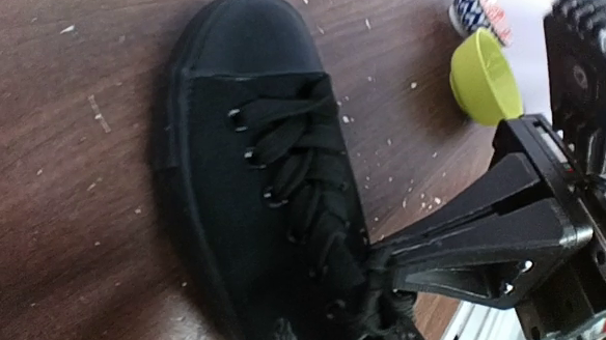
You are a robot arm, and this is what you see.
1. Dragging the mouse pointer from the black shoe at (255, 175) to the patterned cup at (474, 9) in this image, which way would it move, left or right? Answer in JSON.
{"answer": "right"}
2. If the patterned cup at (474, 9) should be pushed toward the black shoe at (255, 175), do the fingers go on its right or left side in the camera image? Answer in JSON.
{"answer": "right"}
3. Moving straight at a fixed speed, which of the patterned cup at (474, 9) or the black shoe at (255, 175) would take the camera more seconds to touch? Answer in JSON.
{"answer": "the patterned cup"}
